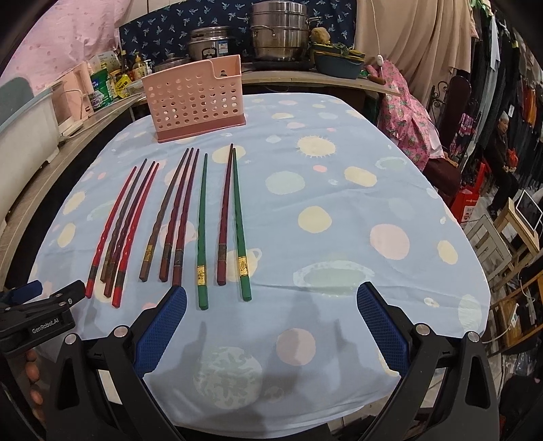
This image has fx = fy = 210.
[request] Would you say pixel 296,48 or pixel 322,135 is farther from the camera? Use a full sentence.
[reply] For pixel 296,48 versus pixel 322,135, the deeper object is pixel 296,48.
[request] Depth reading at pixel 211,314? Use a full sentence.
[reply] Measured from the camera, pixel 211,314 is 15.5 cm away.
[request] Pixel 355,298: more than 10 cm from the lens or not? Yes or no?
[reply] Yes.
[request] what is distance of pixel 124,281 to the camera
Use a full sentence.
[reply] The camera sees pixel 124,281 at a depth of 17.2 cm.
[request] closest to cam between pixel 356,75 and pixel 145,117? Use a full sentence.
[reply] The nearer to the camera, of pixel 356,75 and pixel 145,117, is pixel 145,117.
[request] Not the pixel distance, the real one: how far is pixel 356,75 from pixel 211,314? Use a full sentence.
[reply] A string stretched from pixel 356,75 to pixel 211,314 would measure 101.2 cm.
